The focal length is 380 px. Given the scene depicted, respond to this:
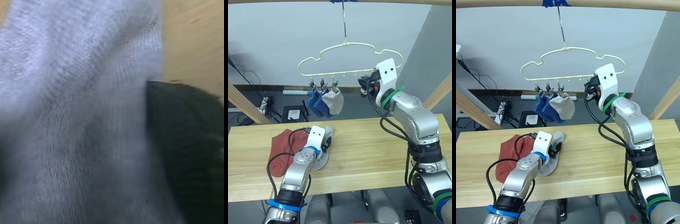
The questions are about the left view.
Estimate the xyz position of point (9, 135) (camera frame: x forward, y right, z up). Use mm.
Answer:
(99, -27, -6)

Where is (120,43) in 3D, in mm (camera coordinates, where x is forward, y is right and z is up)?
(111, 2, 20)

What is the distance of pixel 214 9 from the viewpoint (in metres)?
0.147

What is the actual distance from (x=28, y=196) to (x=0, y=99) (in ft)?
0.089

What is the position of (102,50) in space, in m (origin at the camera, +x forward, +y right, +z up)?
(0.107, -0.002, 0.017)

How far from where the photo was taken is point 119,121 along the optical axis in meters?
0.107

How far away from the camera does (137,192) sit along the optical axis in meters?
0.102

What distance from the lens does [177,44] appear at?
0.137 m

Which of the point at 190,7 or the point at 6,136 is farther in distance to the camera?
the point at 190,7

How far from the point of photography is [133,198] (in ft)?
0.334

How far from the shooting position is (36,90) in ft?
0.335

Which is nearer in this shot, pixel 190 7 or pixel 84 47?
pixel 84 47

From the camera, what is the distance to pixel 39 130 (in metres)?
0.101

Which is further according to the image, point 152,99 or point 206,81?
point 206,81

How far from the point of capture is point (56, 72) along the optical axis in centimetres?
10.3

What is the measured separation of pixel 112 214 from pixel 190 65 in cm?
6.1

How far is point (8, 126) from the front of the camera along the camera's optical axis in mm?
100

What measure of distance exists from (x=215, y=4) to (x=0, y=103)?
3.57 inches

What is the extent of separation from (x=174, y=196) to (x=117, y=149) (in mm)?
22
